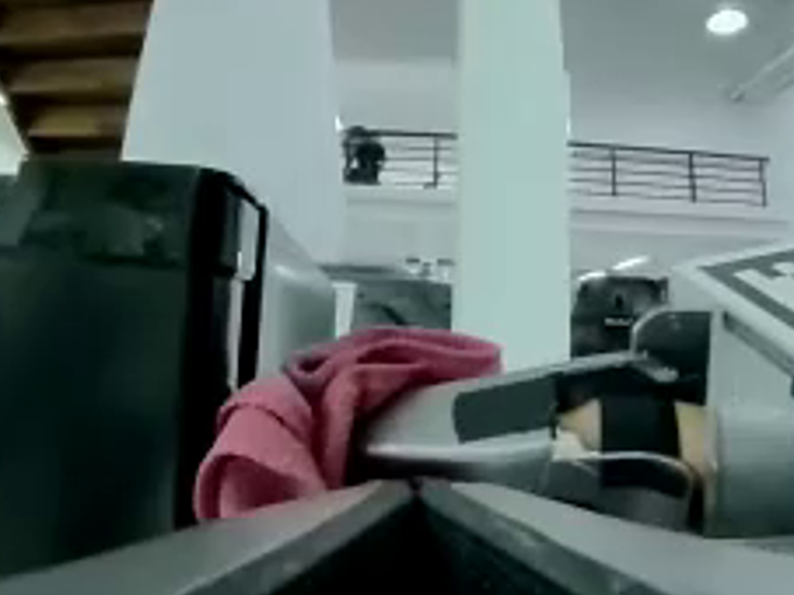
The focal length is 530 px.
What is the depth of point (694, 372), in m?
0.14
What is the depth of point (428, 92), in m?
7.22
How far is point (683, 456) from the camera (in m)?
0.12
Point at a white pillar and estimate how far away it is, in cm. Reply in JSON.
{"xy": [515, 239], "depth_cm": 101.5}
